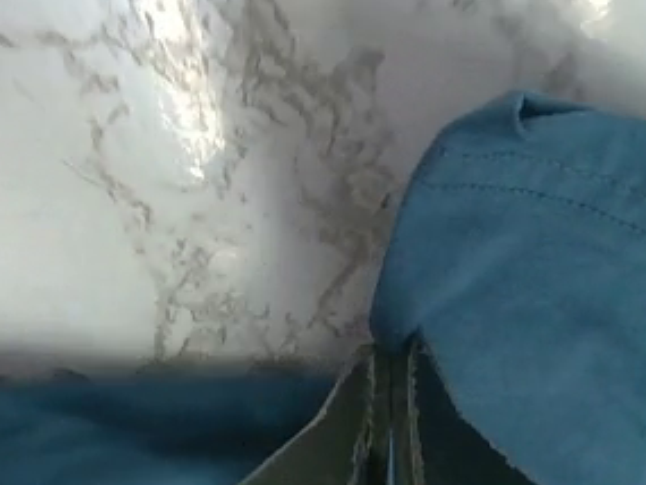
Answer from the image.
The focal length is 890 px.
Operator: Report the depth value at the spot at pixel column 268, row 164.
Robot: 16.8cm.
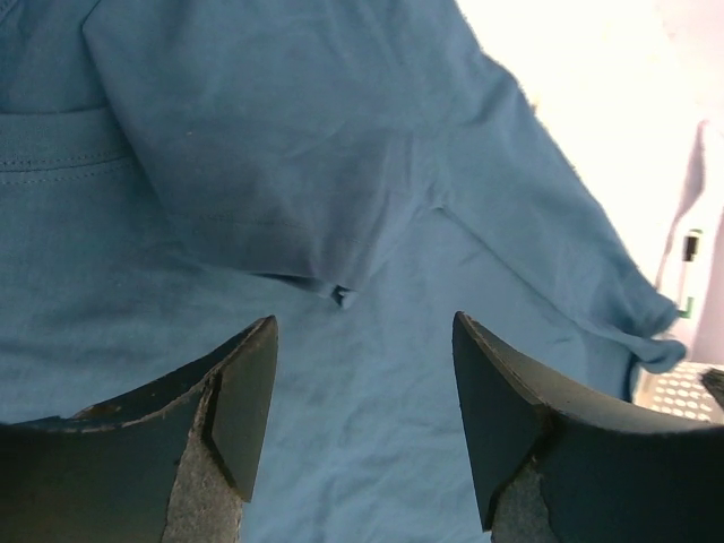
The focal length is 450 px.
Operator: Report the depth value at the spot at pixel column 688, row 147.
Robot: 55.3cm.
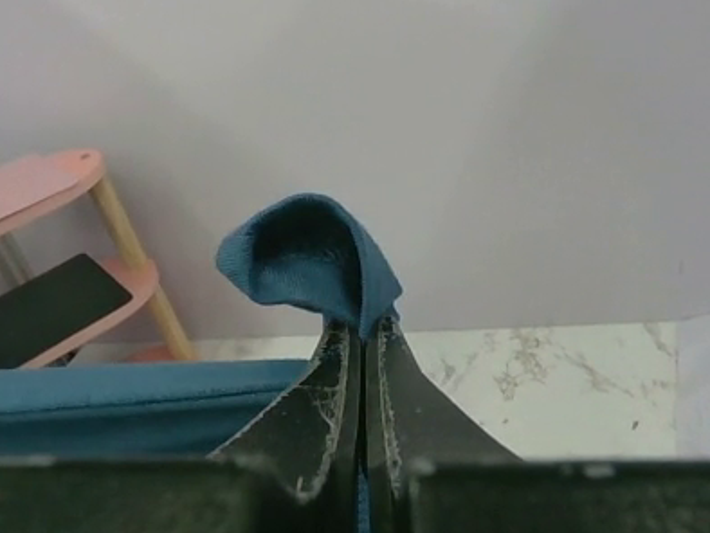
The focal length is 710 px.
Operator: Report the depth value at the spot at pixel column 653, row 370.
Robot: 82.3cm.
